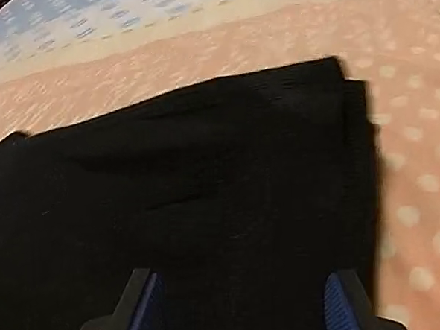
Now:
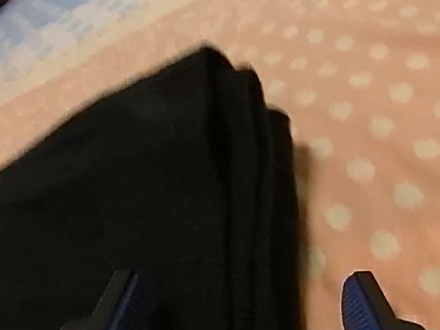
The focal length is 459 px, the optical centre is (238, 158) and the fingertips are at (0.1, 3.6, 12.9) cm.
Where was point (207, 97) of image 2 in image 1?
[342, 97]
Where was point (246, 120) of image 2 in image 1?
[360, 124]
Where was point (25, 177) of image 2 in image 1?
[89, 140]
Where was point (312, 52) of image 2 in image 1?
[384, 84]
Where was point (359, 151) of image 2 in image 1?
[428, 169]
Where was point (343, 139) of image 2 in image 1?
[415, 157]
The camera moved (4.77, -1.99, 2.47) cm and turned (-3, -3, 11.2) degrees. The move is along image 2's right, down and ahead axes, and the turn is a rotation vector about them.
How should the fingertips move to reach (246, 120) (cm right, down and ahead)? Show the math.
Same point in image 1: (360, 124)
Lens distortion: small
Without the rotation = (360, 124) rotated by (3, 3, -11.2) degrees = (375, 73)
Shift in x = 375 - 246 = 129 px
Pixels from centre = 375 - 238 = 137 px
Depth = (focal length · move right - pixels from centre · move ahead) / shift = (459 · 4.77 - 137 · 2.47) / 129 = (2189.43 - 338.39) / 129 = 1851.04 / 129 = 14.3 cm
Right of the camera = (x - centre x) · depth / focal length = (246 - 238) · 14.3 / 459 = 0.2 cm
Down from the camera = (y - centre y) · depth / focal length = (120 - 158) · 14.3 / 459 = -1.2 cm
Offset = (right, down, depth) - fingertips = (0.2, -1.2, 14.3) - (0.1, 3.6, 12.9) = (0.1, -4.8, 1.4) cm
Between the fingers? no
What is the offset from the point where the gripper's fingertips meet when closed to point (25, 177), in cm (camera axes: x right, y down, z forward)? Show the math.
Same point in image 1: (89, 140)
Lens distortion: too large to triangulate
Depth ≈ 20.6 cm
Right of the camera ≈ -10.4 cm
Down from the camera ≈ 0.9 cm
Offset = (right, down, depth) - fingertips = (-10.4, 0.9, 20.6) - (0.1, 3.6, 12.9) = (-10.5, -2.7, 7.7) cm
Between the fingers? no
